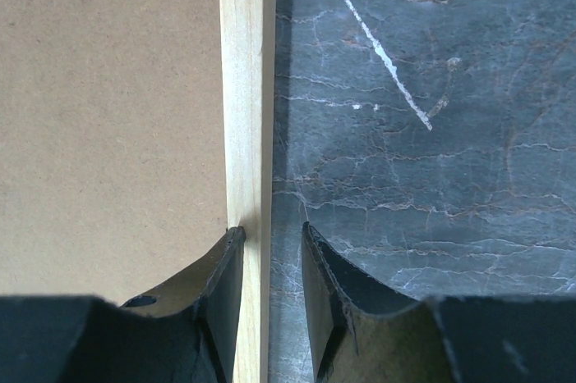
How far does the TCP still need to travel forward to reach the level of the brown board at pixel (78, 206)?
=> Counting only the direction the gripper points, the brown board at pixel (78, 206) is ahead of the jaw tips by 3.1 cm.
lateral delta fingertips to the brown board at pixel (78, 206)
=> The side offset from the fingertips to the brown board at pixel (78, 206) works out to 10.3 cm left.
